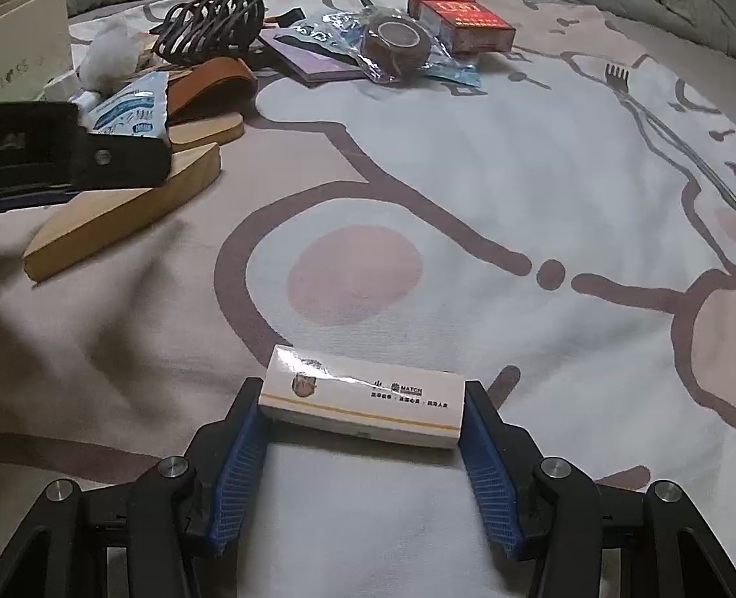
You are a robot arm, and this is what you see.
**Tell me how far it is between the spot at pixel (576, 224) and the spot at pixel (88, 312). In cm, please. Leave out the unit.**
20

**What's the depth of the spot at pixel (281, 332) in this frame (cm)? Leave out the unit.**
12

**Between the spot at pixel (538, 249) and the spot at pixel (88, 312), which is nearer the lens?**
spot at pixel (88, 312)

